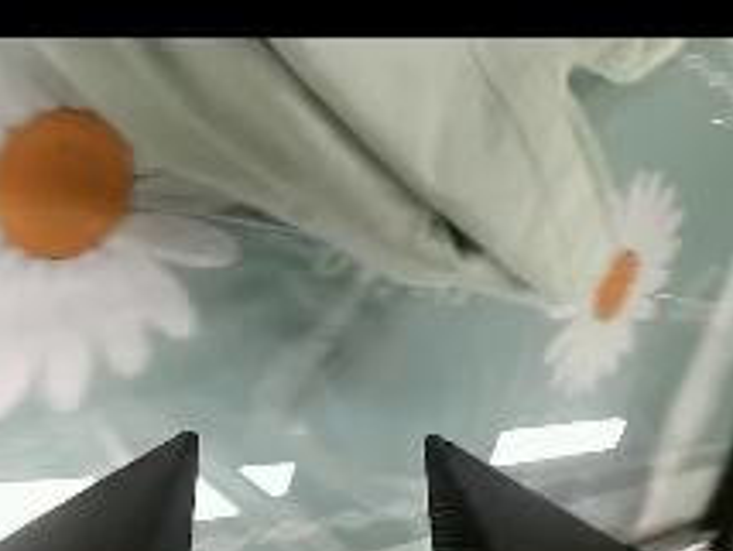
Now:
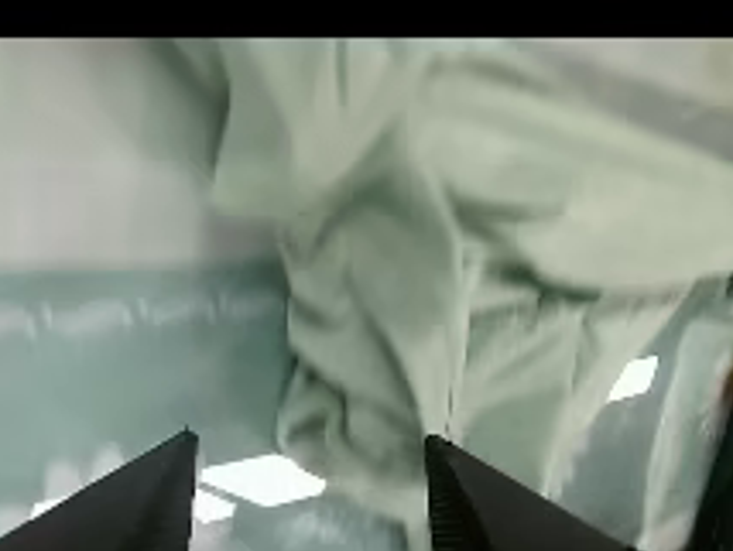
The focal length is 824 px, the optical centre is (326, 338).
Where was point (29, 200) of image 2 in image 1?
out of view
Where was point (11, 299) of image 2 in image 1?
out of view
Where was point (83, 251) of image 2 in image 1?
out of view
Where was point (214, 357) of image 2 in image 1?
out of view
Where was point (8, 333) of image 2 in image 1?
out of view
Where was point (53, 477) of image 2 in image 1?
out of view
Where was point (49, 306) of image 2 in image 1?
out of view
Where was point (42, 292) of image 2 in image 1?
out of view
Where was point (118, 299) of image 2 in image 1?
out of view
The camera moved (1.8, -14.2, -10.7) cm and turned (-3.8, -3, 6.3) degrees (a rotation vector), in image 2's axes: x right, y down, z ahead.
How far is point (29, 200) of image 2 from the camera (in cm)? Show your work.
Match in image 1: out of view, so can't triangulate
Depth ≈ 24.4 cm
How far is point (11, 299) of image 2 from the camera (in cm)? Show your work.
Match in image 1: out of view, so can't triangulate
Depth ≈ 25.0 cm
